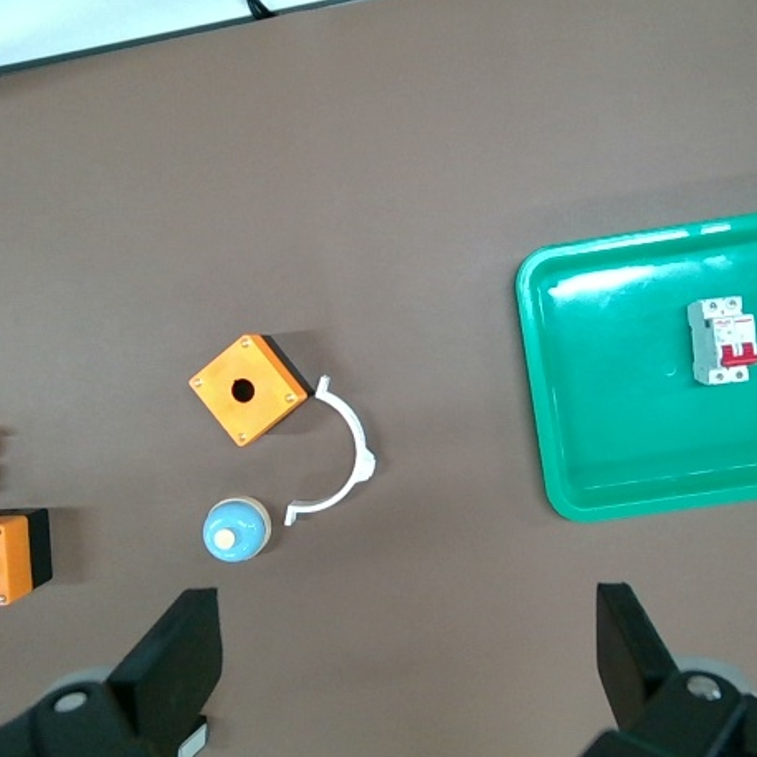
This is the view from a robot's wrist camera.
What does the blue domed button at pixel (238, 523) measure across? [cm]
6.2 cm.

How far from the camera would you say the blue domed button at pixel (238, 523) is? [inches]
24.3 in.

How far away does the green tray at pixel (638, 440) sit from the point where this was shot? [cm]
62.8 cm.

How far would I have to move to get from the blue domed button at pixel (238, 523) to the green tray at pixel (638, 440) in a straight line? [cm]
39.8 cm.

